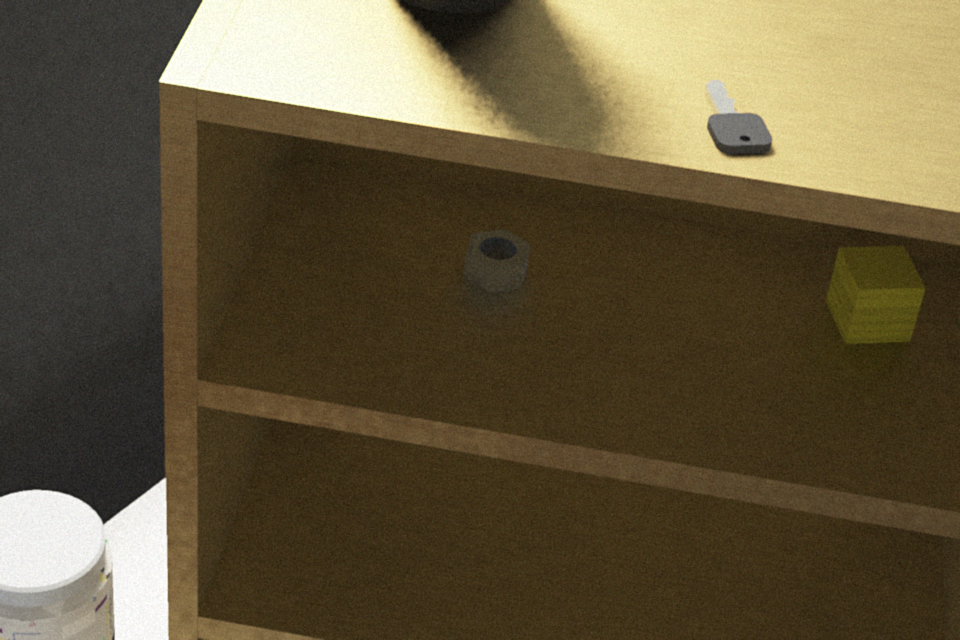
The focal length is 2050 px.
Operator: I need to know if the key at x=735, y=125 is closer than 70 inches to the camera.
Robot: yep
Operator: I need to know if the cube at x=875, y=294 is closer than 70 inches to the camera.
Robot: yep
Operator: I need to know if the spot at x=119, y=578 is closer than 76 inches to the camera.
Robot: yep
Operator: I need to know if the nut at x=496, y=260 is closer than 20 inches to the camera.
Robot: nope
Operator: I need to know if the spot at x=12, y=621 is closer than 30 inches to the camera.
Robot: nope
